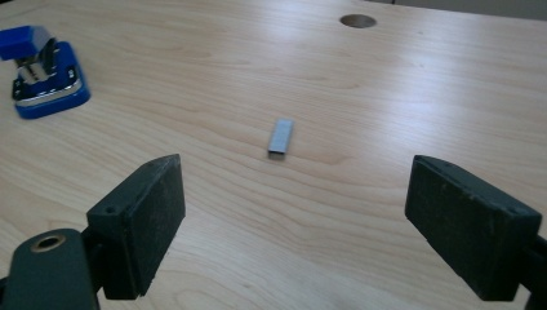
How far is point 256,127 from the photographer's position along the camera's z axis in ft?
0.755

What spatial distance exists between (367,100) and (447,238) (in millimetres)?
192

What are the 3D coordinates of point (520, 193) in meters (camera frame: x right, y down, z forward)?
(0.160, 0.025, 0.179)

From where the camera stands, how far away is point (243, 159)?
20.5cm

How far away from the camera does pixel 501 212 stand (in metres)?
0.063

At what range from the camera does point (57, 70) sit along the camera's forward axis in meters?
0.261

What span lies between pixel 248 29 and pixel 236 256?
31.1 cm

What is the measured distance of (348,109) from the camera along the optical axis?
9.63 inches

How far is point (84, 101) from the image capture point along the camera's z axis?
0.259 m

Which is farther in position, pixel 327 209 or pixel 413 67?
pixel 413 67

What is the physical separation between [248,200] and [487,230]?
13.2 cm

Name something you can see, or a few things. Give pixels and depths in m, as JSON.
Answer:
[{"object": "strip", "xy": [280, 136], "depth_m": 0.211}, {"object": "stapler", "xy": [43, 78], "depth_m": 0.242}]

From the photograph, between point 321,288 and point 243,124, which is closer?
point 321,288

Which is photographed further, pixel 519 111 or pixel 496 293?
pixel 519 111

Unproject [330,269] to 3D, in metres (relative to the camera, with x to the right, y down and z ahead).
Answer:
(0.030, 0.060, 0.147)

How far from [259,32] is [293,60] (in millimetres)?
85

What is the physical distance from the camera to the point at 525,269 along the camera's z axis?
2.47 inches

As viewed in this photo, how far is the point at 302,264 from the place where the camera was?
14.9cm
